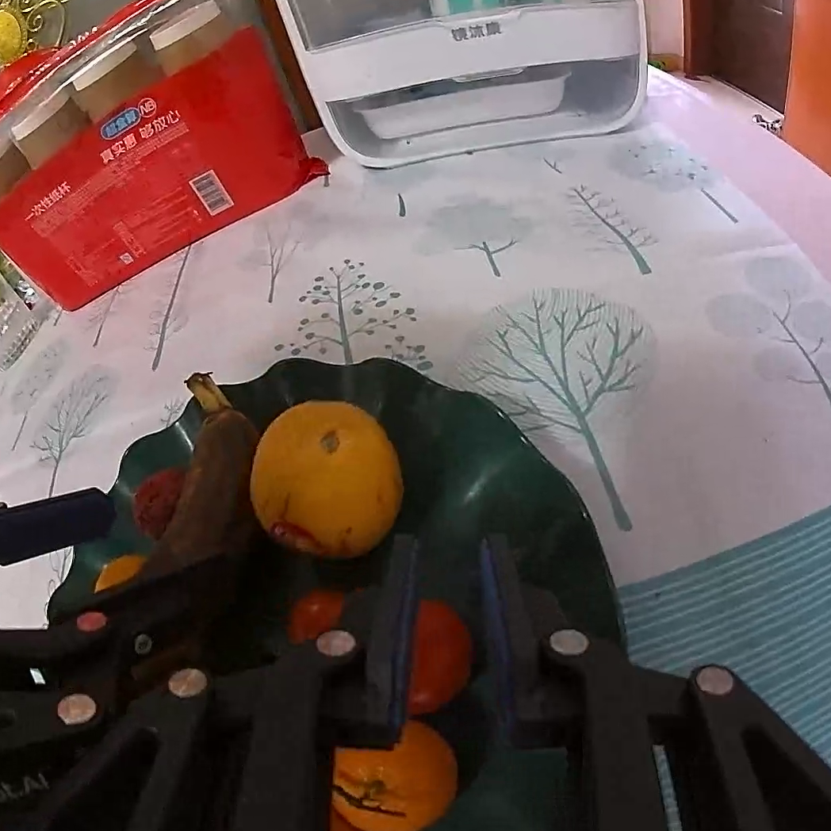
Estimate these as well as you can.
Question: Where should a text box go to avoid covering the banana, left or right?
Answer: Right

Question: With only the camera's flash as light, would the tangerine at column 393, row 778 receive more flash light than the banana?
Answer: Yes

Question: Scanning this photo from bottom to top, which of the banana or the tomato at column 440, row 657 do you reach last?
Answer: The banana

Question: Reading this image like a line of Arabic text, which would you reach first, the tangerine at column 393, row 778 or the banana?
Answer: The tangerine

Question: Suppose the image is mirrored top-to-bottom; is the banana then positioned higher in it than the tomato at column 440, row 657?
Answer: No

